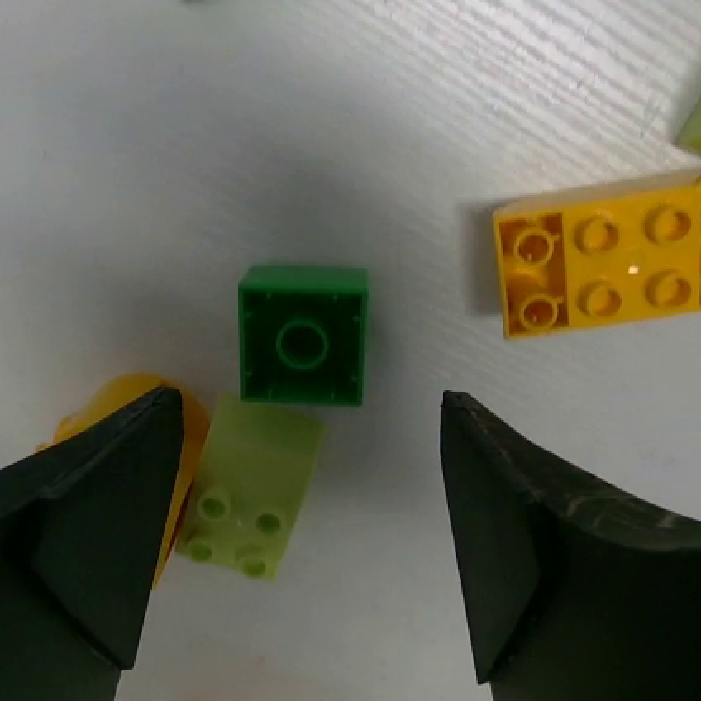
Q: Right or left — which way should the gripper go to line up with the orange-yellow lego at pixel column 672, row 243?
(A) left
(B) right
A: (B) right
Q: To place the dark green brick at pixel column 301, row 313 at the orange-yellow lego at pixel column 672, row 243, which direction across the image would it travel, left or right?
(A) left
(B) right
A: (B) right
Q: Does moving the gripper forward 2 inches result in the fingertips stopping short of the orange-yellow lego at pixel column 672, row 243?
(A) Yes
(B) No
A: (B) No
